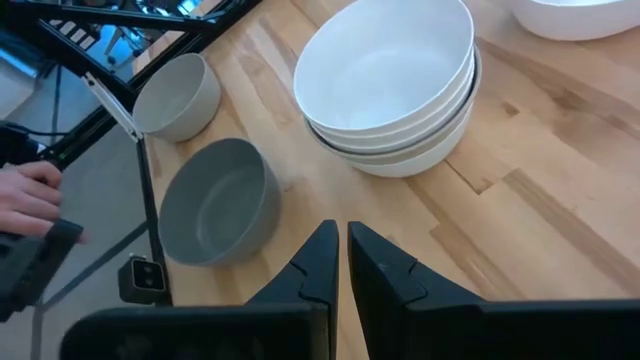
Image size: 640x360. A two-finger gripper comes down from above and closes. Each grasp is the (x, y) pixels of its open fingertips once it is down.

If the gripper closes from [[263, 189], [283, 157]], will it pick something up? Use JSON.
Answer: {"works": false, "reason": "blocked"}

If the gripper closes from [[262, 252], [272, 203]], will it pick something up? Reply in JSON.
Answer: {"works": false, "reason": "finger_hits_object"}

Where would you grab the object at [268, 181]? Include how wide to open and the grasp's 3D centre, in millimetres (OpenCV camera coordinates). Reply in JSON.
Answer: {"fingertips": [[251, 217], [285, 238]], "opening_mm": 55, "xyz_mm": [-56, 52, 354]}

